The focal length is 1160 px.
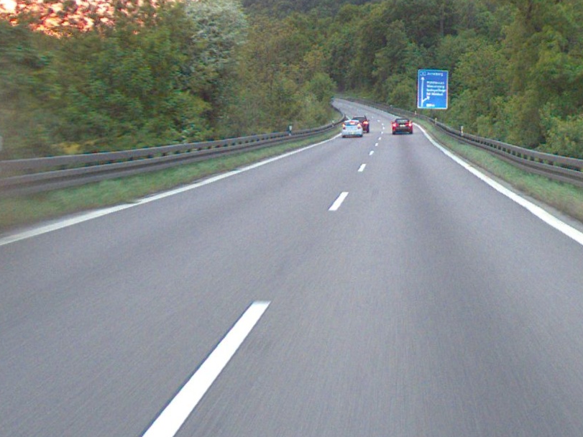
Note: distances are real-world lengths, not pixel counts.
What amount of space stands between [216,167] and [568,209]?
18.6m

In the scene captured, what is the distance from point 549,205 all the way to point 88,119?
31031 mm

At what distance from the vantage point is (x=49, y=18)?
55071 mm

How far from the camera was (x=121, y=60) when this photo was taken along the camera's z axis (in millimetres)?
54064

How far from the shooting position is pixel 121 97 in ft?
168

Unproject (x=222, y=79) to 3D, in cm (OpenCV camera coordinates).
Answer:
(-356, -692, 6102)

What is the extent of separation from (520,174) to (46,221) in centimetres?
1774

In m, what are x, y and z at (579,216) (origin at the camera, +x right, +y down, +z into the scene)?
(5.23, -0.01, 20.75)

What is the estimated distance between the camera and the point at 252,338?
8.80 meters

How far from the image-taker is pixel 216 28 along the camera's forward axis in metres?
59.2

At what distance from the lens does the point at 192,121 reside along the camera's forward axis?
52983 millimetres

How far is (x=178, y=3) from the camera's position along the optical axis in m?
57.0

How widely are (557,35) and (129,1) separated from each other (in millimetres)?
30539

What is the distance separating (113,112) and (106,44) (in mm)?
3414

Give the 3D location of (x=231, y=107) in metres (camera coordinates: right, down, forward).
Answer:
(-3.50, -6.24, 69.15)

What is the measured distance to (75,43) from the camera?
55.9 metres

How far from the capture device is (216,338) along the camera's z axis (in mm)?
8795
